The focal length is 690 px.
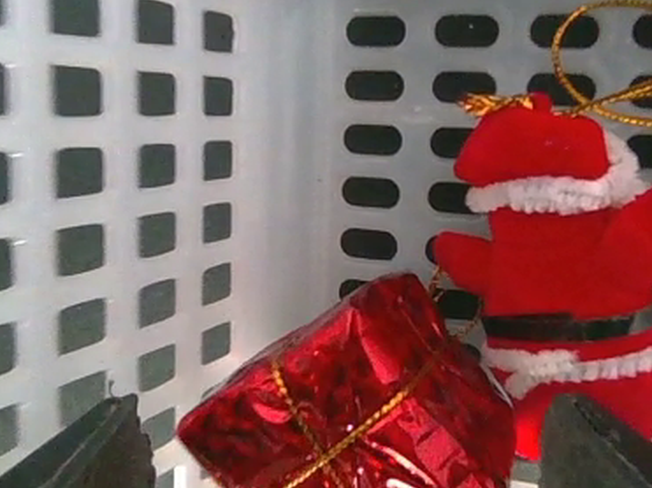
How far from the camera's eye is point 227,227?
0.383ft

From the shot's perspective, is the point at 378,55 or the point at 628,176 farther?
the point at 378,55

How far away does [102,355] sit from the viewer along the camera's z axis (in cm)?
9.8

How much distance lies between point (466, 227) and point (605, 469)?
53 mm

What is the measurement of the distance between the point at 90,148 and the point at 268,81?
0.126ft

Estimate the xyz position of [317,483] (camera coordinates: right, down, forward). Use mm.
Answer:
(-1, 33, 97)

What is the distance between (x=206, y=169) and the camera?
0.11 metres

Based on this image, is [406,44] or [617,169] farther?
[406,44]

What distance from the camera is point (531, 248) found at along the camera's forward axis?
0.318 feet

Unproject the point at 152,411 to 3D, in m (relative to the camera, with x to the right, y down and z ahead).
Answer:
(-0.027, 0.026, 0.108)

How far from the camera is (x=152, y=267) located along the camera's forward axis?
0.339ft

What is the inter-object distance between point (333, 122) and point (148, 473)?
6.5 centimetres

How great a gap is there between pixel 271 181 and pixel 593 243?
56 millimetres

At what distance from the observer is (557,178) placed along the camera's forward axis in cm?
9.2

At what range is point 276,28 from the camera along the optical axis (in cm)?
11.8

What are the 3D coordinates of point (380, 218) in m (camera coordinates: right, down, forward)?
(0.010, -0.005, 0.124)

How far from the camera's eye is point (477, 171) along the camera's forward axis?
0.10m

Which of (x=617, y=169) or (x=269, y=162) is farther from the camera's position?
(x=269, y=162)

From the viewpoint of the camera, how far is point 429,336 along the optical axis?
0.336 feet
